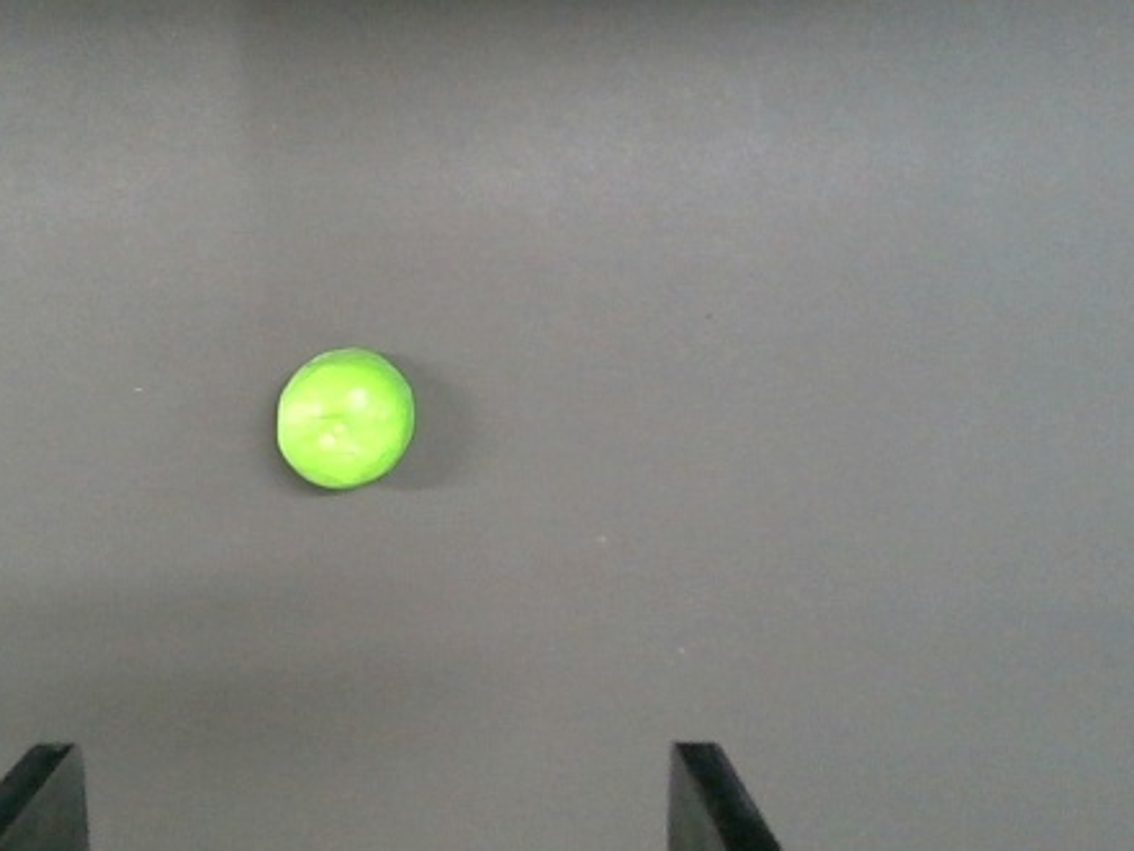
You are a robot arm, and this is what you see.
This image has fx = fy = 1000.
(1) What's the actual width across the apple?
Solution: 7.5 centimeters
